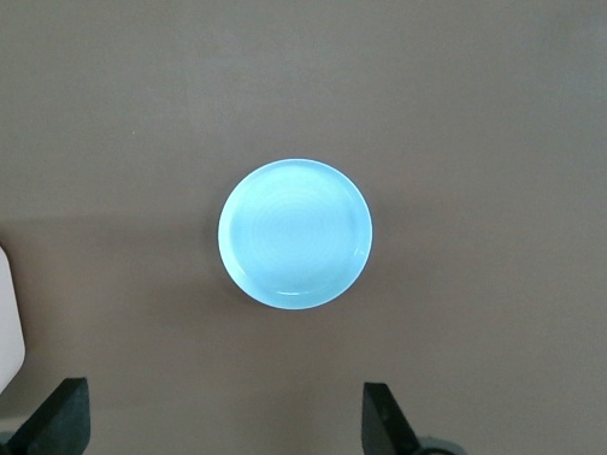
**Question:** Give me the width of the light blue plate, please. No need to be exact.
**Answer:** 184 millimetres.

